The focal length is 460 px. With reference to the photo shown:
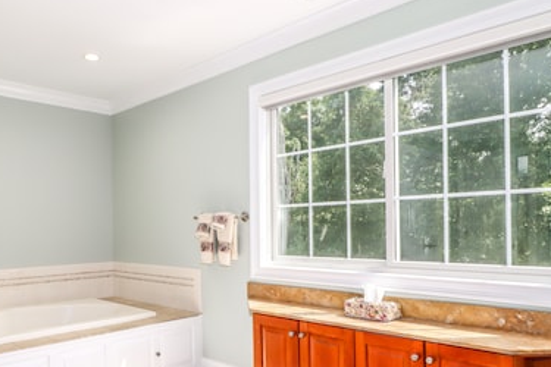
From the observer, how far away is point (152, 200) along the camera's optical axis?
4.30 meters

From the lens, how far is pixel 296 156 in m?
3.45

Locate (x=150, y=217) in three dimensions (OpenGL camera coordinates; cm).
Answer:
(-119, -33, -430)

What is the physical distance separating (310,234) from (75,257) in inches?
98.5

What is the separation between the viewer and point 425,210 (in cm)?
279

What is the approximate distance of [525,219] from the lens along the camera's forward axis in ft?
8.10

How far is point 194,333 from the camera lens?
3.70 meters

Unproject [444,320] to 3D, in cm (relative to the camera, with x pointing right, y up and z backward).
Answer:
(88, -73, -252)

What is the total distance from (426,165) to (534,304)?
915 millimetres

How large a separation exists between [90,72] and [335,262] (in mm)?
2558

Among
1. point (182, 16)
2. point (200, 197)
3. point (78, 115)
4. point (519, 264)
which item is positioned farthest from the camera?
point (78, 115)

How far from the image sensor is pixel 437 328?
2.43 meters

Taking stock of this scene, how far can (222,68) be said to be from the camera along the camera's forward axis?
3.72m

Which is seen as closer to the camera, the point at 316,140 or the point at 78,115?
the point at 316,140

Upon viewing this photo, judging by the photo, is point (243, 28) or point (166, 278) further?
point (166, 278)

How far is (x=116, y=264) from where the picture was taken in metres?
4.65

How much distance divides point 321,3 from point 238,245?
1728mm

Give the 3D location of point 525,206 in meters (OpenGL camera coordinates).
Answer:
(1.21, -0.13, -2.47)

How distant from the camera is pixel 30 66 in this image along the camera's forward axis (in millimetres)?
3653

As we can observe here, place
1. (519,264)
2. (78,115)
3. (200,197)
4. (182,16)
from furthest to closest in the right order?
(78,115) → (200,197) → (182,16) → (519,264)

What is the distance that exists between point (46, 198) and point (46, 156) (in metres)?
0.41

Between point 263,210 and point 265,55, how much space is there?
111 centimetres

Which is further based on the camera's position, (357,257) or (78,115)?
(78,115)
